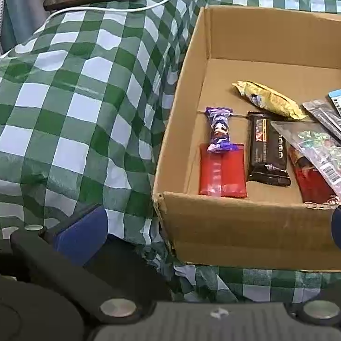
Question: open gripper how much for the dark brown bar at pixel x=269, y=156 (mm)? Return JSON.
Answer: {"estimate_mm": 49}

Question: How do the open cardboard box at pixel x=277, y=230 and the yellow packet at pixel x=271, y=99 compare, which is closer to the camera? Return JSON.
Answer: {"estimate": "open cardboard box"}

